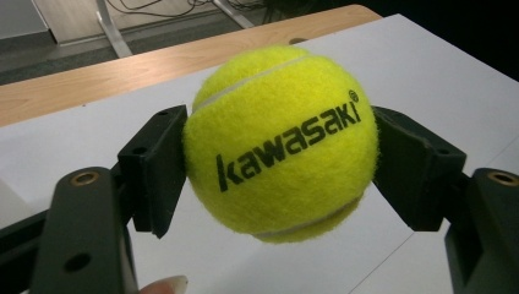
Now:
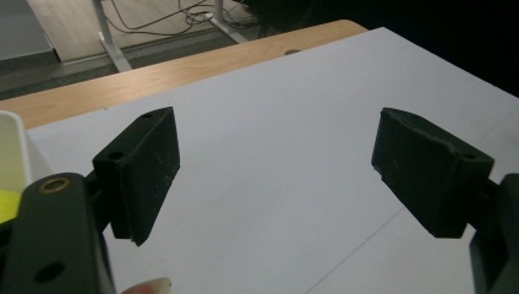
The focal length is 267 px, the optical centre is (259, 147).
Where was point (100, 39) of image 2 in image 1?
[98, 20]
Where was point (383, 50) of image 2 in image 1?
[399, 41]
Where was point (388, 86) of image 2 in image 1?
[403, 82]
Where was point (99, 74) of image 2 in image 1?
[97, 56]
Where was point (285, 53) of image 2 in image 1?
[290, 42]
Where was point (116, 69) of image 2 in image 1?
[115, 52]
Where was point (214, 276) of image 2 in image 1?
out of view
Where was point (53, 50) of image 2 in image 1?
[48, 31]
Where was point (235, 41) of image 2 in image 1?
[239, 24]
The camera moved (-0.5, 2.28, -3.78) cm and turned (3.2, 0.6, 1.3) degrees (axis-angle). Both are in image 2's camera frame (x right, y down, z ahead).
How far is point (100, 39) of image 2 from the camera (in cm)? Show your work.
Match in image 1: (98, 20)
Lens distortion: small
Without the rotation = (98, 20) rotated by (-3.2, -0.6, -1.3) degrees = (95, 41)
Disparity in x = 95 - 100 = -5 px, too small to triangulate
Depth by eye ≈ 167.4 cm
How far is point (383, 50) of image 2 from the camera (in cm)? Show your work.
Match in image 1: (399, 41)
Lens distortion: small
Without the rotation = (399, 41) rotated by (-3.2, -0.6, -1.3) degrees = (390, 55)
Disparity in x = 390 - 383 = 7 px, too small to triangulate
Depth by eye ≈ 53.4 cm
